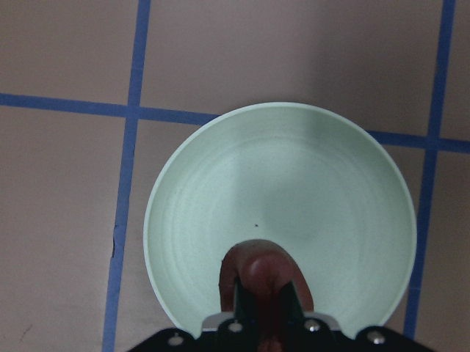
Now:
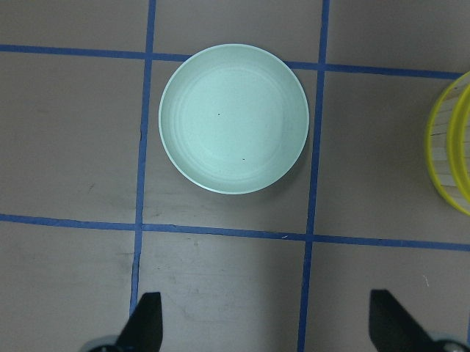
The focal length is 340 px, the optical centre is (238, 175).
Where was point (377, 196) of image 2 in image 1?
out of view
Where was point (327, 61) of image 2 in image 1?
[442, 135]
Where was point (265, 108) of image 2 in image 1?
[332, 211]
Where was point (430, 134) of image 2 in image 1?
out of view
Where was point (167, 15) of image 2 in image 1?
[167, 43]
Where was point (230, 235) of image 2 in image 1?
out of view
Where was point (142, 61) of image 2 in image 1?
[122, 120]
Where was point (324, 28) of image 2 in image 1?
[441, 77]
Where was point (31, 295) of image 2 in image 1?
out of view
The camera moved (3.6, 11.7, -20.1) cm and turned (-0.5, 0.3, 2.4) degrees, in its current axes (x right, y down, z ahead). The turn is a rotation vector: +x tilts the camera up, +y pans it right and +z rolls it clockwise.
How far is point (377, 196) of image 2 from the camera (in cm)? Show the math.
Match in image 1: out of view, so can't triangulate
Estimated depth ≈ 47.8 cm
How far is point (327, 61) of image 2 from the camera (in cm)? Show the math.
Match in image 1: (442, 135)
Lens distortion: small
Without the rotation = (442, 135) rotated by (0.5, -0.3, -2.4) degrees = (438, 124)
Disparity in x = 438 - 327 = 111 px
Pixels from centre = 438 - 238 = 200 px
Depth = (focal length · move right - pixels from centre · move ahead) / disparity = (340 · 3.6 - 200 · (-20.1)) / 111 = (1224 - (-4020)) / 111 = 5244 / 111 = 47.2 cm
